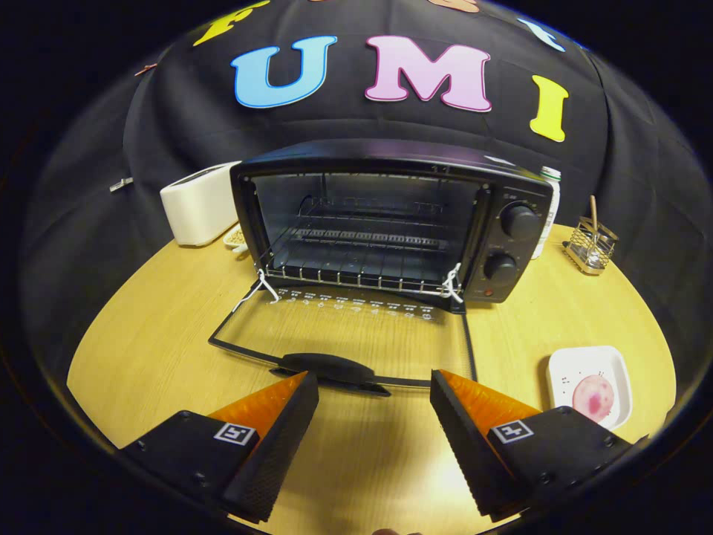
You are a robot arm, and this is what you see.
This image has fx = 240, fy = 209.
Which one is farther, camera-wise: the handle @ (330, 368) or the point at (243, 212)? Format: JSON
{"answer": "point at (243, 212)"}

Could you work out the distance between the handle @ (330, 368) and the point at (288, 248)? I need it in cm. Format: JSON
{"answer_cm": 21.2}

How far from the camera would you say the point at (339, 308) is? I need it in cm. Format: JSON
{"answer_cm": 30.1}

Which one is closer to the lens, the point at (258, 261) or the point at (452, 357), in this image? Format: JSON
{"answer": "point at (452, 357)"}

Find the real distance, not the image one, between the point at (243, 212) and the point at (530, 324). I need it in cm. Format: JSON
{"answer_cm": 39.1}

